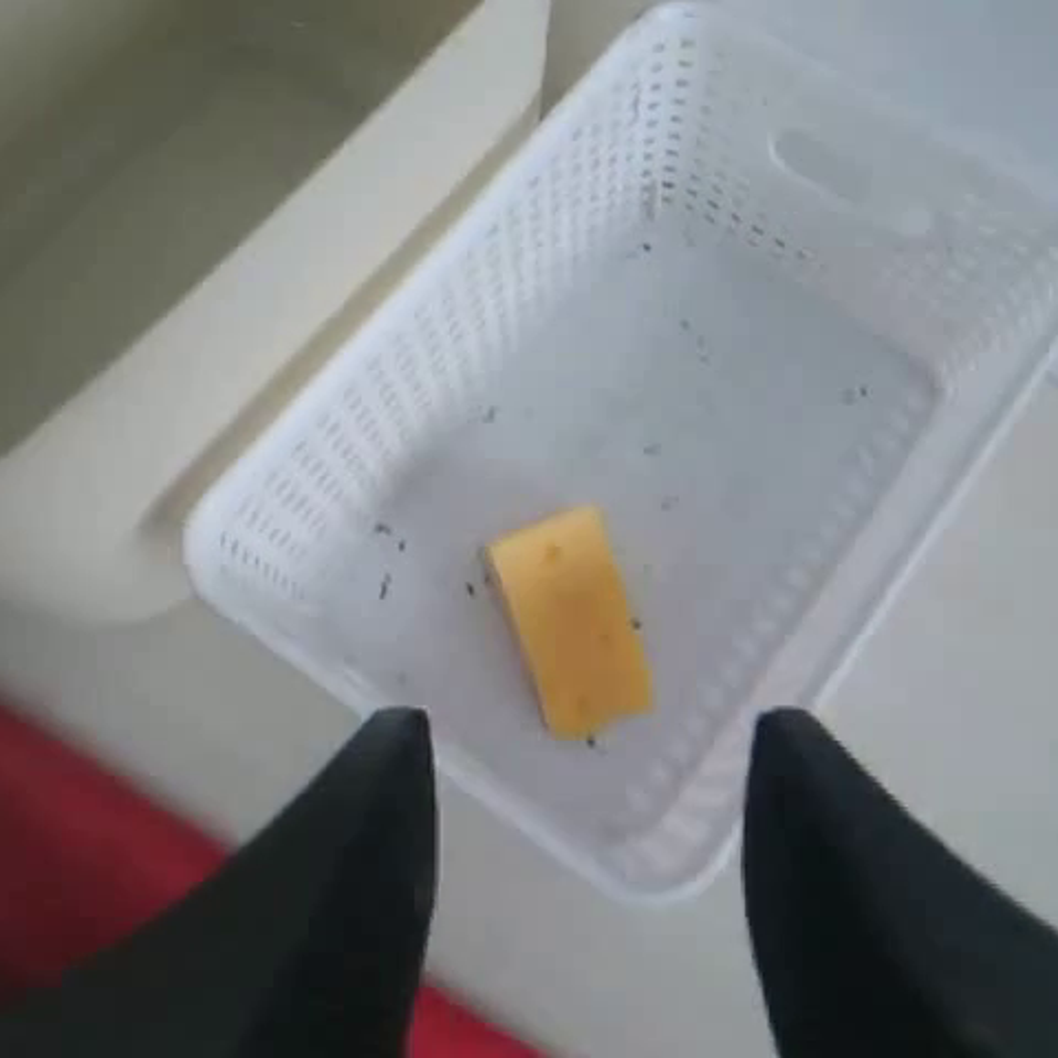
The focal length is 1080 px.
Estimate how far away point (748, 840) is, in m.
0.12
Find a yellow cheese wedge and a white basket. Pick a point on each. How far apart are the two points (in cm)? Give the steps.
Yellow cheese wedge: at (554, 567), depth ≈ 30.4 cm
White basket: at (746, 318), depth ≈ 36.9 cm
Difference across the image ≈ 10.2 cm
Depth difference = 36.9 − 30.4 = 6.5 cm
Distance = √(difference across the image² + depth difference²) = √(10.2² + 6.5²) = 12.1 cm
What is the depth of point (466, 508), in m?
0.35
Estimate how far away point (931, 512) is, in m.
0.26
